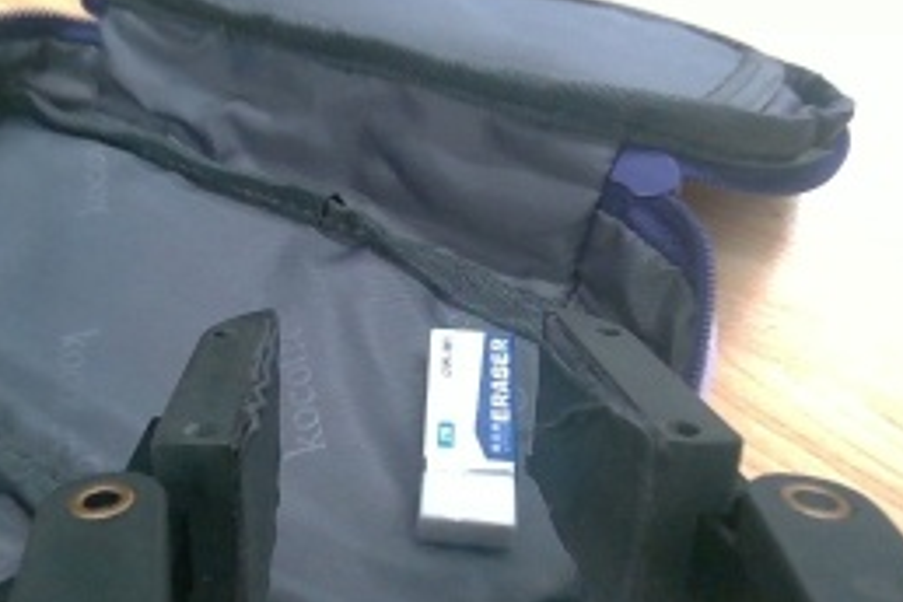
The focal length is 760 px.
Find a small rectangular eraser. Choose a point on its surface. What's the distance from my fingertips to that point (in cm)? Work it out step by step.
Where the fingertips would meet: at (405, 372), depth ≈ 11.2 cm
Small rectangular eraser: at (467, 495), depth ≈ 13.8 cm
Ahead = object depth − fingertip depth = 13.8 − 11.2 = 2.6 cm
Right of the fingertips ≈ 1.3 cm
Down from the fingertips ≈ 2.4 cm
Distance = √(ahead² + right² + down²) = √(2.6² + 1.3² + 2.4²) = 3.8 cm
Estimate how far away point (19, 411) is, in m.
0.159
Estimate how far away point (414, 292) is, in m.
0.180
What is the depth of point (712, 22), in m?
0.255
